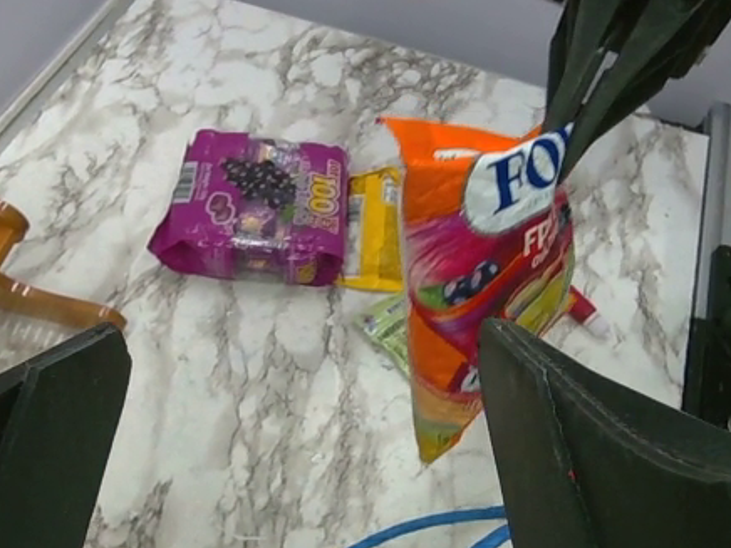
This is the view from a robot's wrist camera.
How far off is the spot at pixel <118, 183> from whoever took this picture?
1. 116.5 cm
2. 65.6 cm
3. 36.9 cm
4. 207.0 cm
2.
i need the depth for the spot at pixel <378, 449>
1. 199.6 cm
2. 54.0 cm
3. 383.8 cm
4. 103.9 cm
2.
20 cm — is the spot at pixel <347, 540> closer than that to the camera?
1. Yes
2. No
2.
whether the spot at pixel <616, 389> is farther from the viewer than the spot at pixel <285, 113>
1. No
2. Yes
1.
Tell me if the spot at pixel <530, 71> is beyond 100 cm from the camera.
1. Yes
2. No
2.
